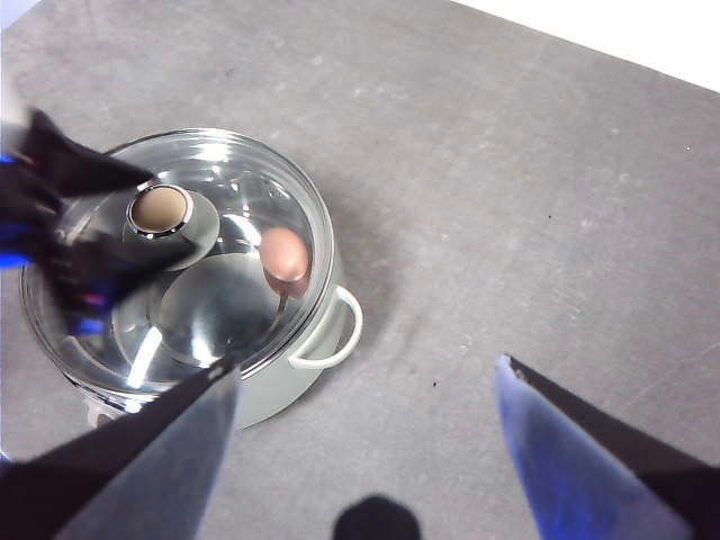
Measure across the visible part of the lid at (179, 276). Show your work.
Actual span ~ 23.3 cm
Opposite edges: (91, 390), (275, 152)
Span in the image = sqrt((275 - 91)**2 + (390 - 152)**2) = 301 px
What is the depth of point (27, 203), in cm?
31.7
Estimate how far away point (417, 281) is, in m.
0.539
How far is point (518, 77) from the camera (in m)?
0.672
